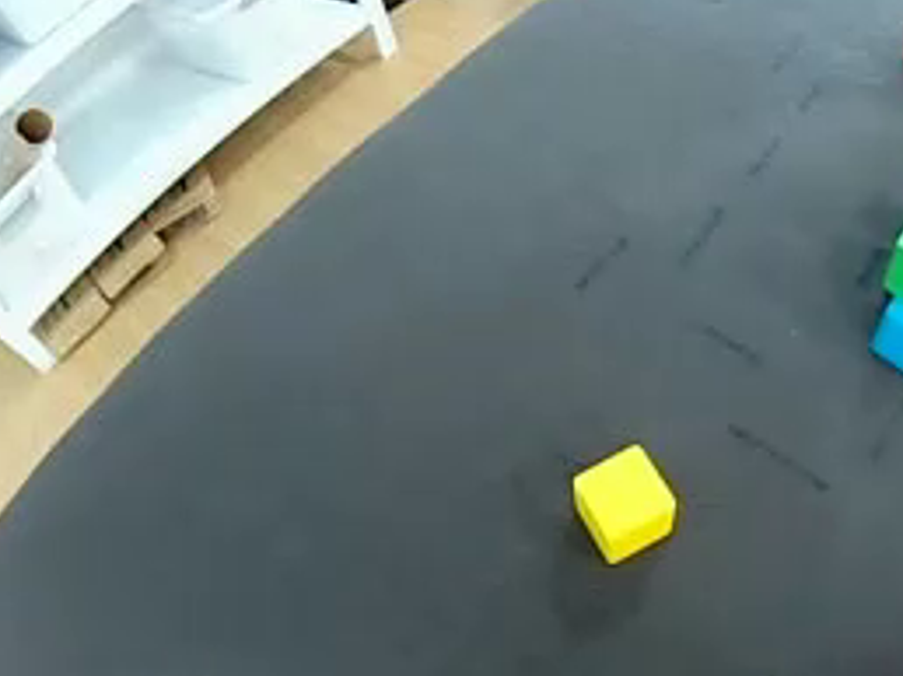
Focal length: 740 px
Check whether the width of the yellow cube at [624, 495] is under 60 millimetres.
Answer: Yep.
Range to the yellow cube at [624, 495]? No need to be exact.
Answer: 277 millimetres.
